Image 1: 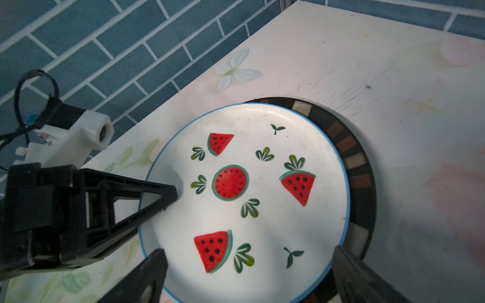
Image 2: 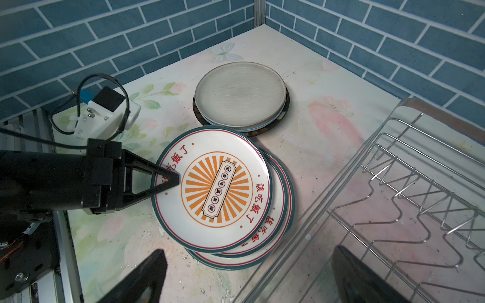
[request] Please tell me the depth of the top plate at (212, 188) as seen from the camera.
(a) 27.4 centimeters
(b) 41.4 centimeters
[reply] a
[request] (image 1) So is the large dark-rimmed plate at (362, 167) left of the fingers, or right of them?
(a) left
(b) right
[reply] b
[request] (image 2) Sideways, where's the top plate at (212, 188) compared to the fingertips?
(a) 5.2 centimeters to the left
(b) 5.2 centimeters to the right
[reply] a
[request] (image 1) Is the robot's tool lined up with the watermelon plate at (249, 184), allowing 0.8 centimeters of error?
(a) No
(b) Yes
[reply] a
